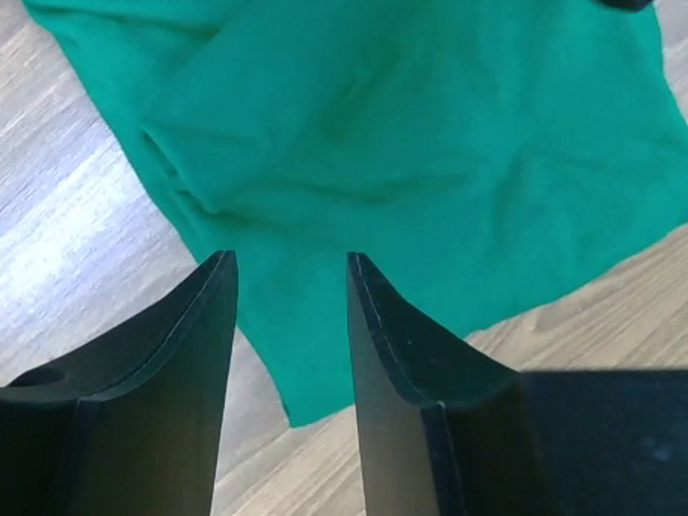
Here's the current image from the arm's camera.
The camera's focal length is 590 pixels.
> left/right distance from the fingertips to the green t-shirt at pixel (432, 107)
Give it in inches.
Around 2in right.
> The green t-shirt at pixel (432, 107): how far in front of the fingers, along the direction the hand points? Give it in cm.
9cm from the fingertips.
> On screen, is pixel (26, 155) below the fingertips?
No.
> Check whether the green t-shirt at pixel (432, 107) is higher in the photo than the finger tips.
Yes.
